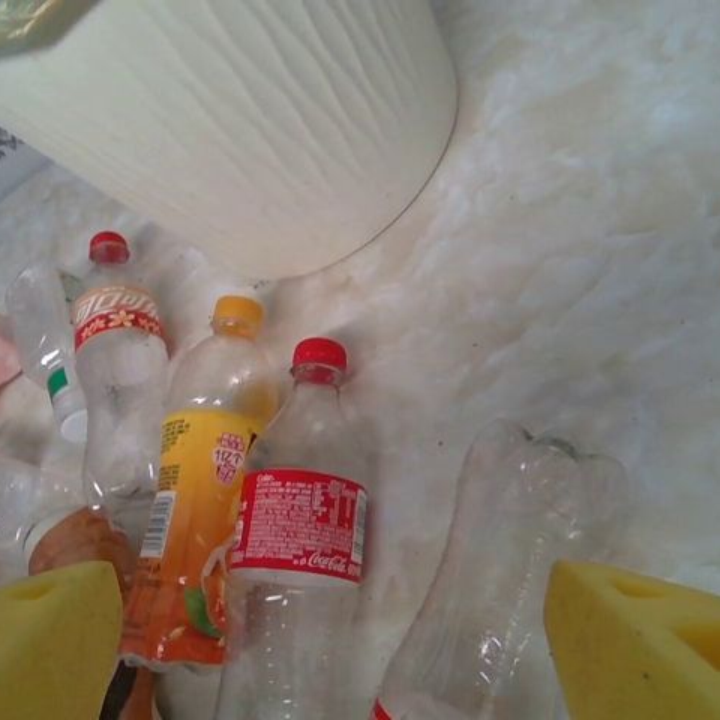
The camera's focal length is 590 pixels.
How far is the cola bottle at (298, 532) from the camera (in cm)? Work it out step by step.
True size ≈ 6.0 cm
Edges: (237, 524), (363, 541)
Size in the image = √((363 - 237)² + (541 - 524)²) = 127 px
Depth = focal length · true size / size in the image = 590 · 6.0 / 127 = 27.9 cm
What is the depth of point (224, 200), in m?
0.324
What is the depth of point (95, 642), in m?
0.085
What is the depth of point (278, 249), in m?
0.369
